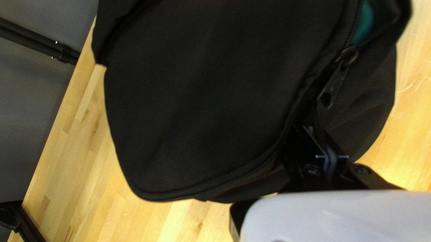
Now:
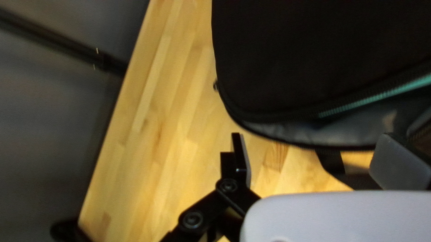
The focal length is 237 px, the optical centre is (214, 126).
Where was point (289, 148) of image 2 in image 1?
hidden
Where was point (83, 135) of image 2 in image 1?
[39, 122]
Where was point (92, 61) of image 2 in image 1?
[51, 53]
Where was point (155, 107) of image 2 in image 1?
[95, 98]
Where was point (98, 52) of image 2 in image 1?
[57, 42]
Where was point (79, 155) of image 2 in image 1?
[34, 141]
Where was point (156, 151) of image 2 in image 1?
[93, 139]
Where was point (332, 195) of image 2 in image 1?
on the gripper
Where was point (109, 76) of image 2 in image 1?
[68, 67]
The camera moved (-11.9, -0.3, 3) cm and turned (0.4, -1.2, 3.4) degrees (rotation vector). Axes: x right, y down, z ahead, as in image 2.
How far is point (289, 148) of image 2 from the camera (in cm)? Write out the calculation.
In image 1: hidden, so can't triangulate
Depth: about 31.4 cm
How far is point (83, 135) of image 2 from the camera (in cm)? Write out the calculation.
In image 1: (39, 122)
Lens distortion: small
With the camera's turn undone = (39, 122) rotated by (-0.4, 1.2, -3.4) degrees = (47, 134)
Disparity in x = 47 - 83 = -36 px
Pixels from centre = 47 - 214 = -167 px
Depth = (focal length * move right - pixels from centre * move ahead) / disparity = (237 * (-11.9) - (-167) * 3) / (-36) = (-2820.3 - (-501)) / (-36) = -2319.3 / (-36) = 64.4 cm
